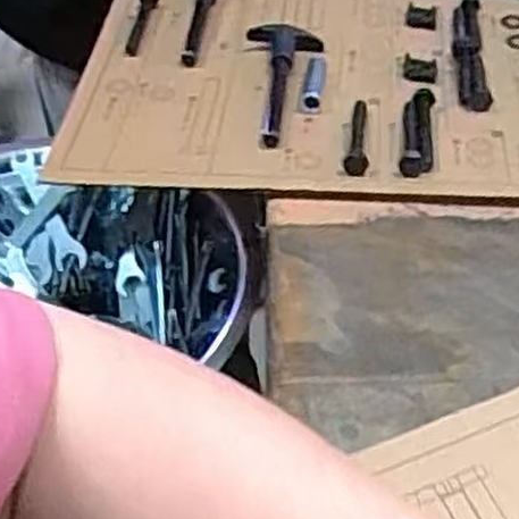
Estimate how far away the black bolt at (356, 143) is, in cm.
55.1
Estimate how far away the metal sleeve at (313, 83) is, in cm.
59.5
